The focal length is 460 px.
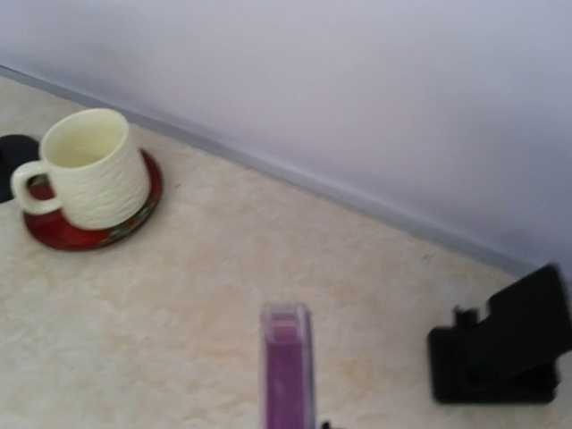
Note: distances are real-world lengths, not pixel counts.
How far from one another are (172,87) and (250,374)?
1.170 ft

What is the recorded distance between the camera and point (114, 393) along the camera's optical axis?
1.171 ft

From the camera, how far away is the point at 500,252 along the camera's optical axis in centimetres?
46.9

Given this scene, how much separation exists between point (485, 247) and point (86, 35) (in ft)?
1.83

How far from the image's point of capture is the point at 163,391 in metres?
0.36

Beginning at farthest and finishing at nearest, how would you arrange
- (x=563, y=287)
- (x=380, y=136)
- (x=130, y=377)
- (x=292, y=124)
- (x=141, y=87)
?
1. (x=141, y=87)
2. (x=292, y=124)
3. (x=380, y=136)
4. (x=130, y=377)
5. (x=563, y=287)

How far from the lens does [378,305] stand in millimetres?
418

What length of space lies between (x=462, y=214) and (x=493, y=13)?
0.712ft

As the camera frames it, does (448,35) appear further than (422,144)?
No

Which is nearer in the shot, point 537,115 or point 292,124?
point 537,115

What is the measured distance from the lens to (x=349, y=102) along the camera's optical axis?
1.439 feet

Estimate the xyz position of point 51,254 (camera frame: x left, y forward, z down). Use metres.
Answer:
(0.241, 0.445, 0.041)

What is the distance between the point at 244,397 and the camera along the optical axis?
0.36 m

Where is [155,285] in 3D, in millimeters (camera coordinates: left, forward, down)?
(121, 427, 68)

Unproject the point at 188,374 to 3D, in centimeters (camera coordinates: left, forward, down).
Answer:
(7.9, 37.1, 13.6)

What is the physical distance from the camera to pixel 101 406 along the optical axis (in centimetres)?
35.0

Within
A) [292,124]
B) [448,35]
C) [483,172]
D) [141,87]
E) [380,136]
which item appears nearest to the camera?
[448,35]

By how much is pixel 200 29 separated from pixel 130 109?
206 millimetres

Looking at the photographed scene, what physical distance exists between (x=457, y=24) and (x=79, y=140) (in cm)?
37.9

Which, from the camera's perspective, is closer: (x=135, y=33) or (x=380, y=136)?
(x=380, y=136)

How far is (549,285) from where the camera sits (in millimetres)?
297

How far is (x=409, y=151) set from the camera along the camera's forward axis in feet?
1.46

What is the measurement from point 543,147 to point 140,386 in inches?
15.95
